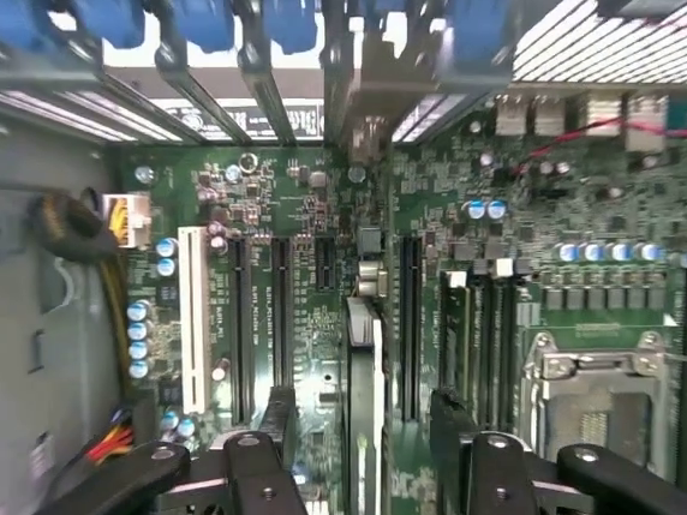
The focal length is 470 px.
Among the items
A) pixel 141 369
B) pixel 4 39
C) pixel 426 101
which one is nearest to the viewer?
pixel 4 39

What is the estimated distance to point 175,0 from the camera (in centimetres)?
9.7

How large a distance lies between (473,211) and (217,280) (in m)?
0.13

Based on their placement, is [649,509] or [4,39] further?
[4,39]

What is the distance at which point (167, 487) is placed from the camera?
0.298 ft

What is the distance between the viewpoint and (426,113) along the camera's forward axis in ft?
0.51

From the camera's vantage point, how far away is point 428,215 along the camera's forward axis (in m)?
0.23

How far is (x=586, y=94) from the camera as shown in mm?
198

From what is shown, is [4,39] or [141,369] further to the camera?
[141,369]

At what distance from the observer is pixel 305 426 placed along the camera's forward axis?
23.3cm

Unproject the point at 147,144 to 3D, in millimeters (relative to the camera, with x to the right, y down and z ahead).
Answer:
(-90, -52, 214)

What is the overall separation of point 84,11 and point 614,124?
19.8 centimetres

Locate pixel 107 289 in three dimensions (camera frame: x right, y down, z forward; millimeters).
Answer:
(-108, 15, 216)

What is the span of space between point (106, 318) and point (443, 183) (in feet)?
0.56

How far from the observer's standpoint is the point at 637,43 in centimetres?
14.5

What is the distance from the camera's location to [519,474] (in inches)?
3.66

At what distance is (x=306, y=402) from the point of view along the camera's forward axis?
0.23 metres

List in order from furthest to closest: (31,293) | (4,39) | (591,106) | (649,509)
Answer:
(591,106) > (31,293) > (4,39) > (649,509)

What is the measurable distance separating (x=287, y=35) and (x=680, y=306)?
0.775ft

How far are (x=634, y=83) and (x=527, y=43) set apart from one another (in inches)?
2.89

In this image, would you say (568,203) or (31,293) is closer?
(31,293)

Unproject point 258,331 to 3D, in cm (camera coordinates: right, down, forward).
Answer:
(-4.1, 3.6, 22.9)
